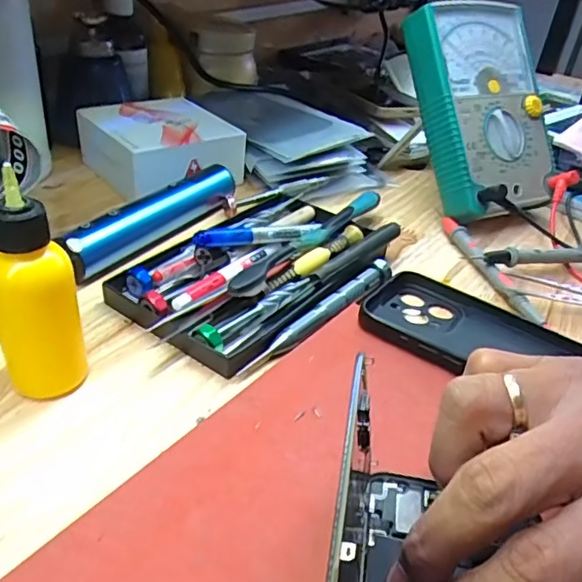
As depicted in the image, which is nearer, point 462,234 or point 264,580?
point 264,580

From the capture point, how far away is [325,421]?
25.8cm

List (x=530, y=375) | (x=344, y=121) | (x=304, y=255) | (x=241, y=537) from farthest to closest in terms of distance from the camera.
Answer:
(x=344, y=121)
(x=304, y=255)
(x=241, y=537)
(x=530, y=375)

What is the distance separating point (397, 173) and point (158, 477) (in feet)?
1.303

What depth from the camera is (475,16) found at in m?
0.448

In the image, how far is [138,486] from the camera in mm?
218

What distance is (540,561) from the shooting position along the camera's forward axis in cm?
15.4

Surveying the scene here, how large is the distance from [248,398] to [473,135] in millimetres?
287

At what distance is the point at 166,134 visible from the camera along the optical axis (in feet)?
1.434

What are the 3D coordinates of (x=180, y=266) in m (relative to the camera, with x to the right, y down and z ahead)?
(-0.067, -0.014, 0.336)

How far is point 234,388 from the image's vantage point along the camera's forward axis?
27.7 centimetres

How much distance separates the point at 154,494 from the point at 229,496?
29mm

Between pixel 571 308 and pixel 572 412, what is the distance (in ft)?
0.732

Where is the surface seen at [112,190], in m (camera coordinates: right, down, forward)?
(-0.145, -0.081, 0.451)

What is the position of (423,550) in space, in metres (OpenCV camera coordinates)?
(0.040, 0.079, 0.170)

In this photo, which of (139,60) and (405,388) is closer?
(405,388)

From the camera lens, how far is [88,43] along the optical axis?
0.466 m

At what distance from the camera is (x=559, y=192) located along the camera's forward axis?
1.463ft

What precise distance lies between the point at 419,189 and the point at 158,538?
0.397 m

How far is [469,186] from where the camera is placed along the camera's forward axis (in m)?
0.424

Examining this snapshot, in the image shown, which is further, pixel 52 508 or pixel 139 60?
pixel 139 60

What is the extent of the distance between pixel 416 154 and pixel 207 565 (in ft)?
1.456

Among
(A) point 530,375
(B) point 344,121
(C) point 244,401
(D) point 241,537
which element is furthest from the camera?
(B) point 344,121
